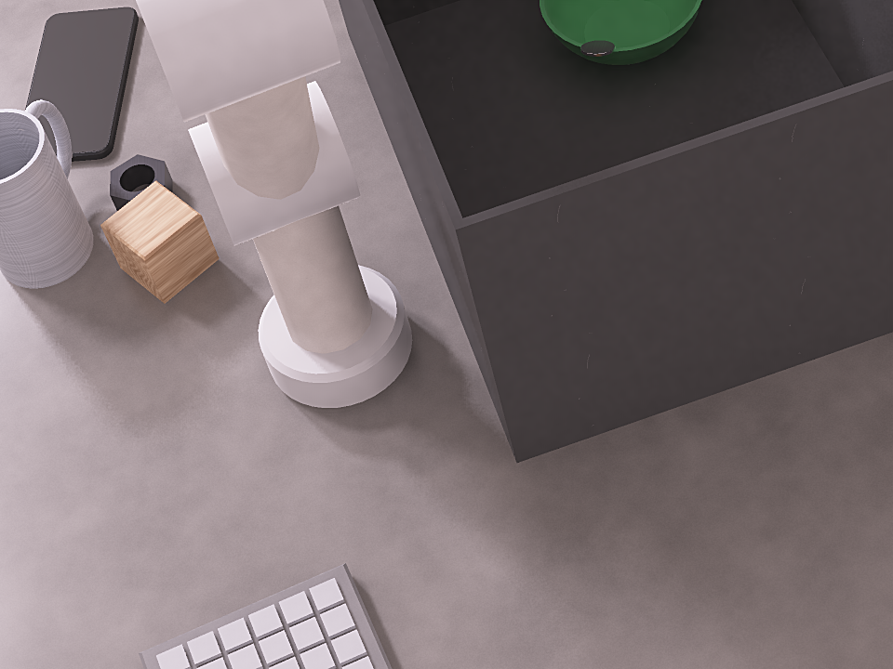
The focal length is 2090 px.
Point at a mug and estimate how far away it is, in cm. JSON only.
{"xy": [38, 201], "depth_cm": 134.8}
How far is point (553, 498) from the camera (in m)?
1.23
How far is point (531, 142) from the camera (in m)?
1.40
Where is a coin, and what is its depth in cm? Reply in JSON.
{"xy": [597, 48], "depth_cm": 138.2}
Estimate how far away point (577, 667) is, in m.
1.16
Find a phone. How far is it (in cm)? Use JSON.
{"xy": [86, 75], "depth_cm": 151.0}
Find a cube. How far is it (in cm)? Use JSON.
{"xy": [160, 242], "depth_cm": 134.5}
